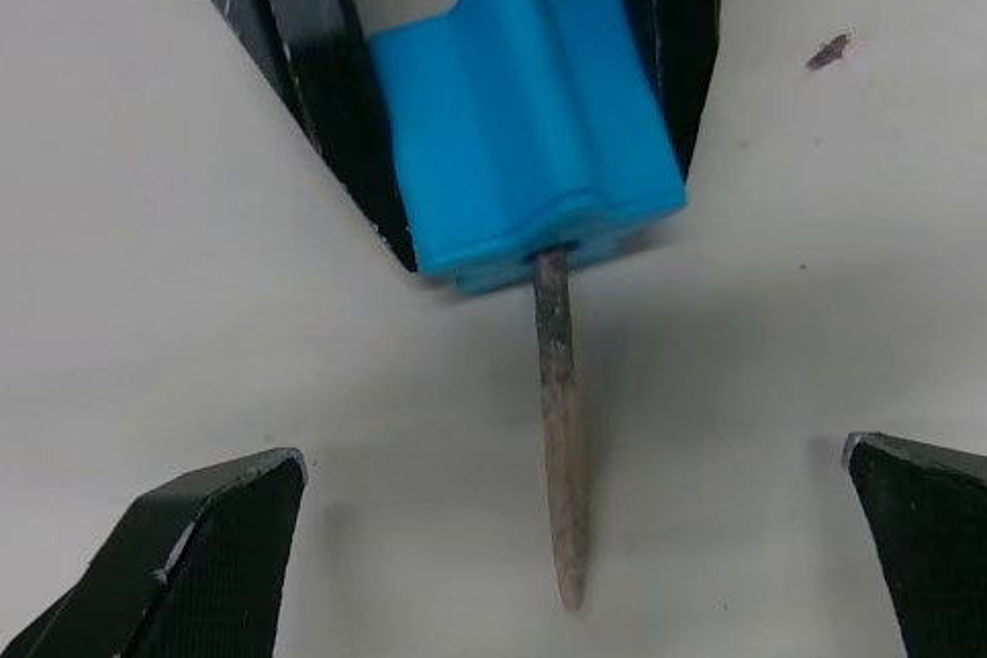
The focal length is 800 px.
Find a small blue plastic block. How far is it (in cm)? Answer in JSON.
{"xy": [530, 133], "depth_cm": 8.8}
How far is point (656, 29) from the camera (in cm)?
9.5
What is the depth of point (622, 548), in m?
0.11
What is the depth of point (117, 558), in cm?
6.7
